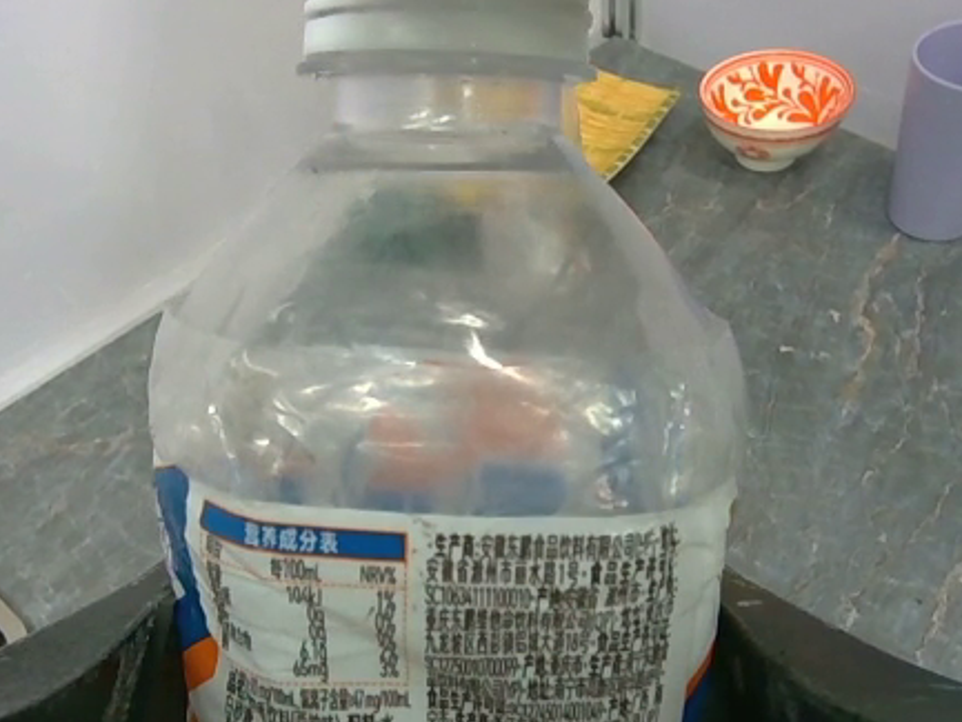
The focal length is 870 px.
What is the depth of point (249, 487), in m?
0.08
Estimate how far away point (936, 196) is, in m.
0.60
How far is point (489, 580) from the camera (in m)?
0.08
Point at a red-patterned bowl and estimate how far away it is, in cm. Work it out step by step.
Pixel: (774, 103)
Edges: (716, 139), (832, 61)
Apparent size = √((832 − 716)² + (139 − 61)²) = 140 px
Actual size ≈ 11.2 cm
Depth = focal length × actual size ÷ apparent size = 870 × 11.2 ÷ 140 = 69.6 cm
